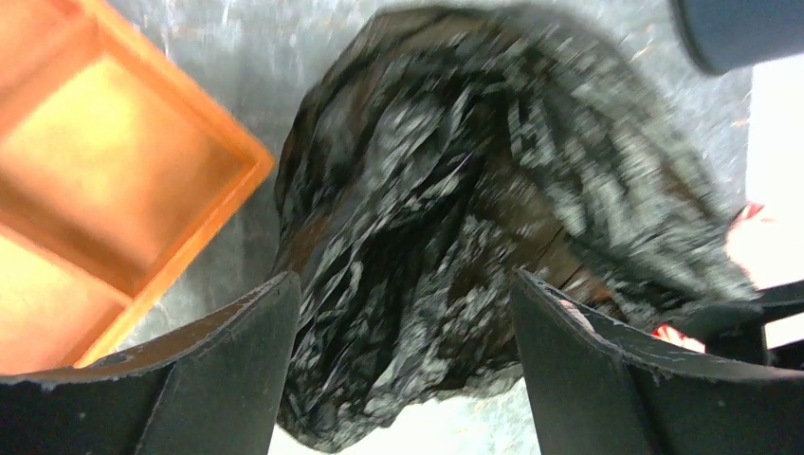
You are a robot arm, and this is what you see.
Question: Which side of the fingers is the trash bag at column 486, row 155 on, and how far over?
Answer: right 38 millimeters

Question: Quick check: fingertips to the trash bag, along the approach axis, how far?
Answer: 63 millimeters

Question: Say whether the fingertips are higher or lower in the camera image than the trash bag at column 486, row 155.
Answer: lower

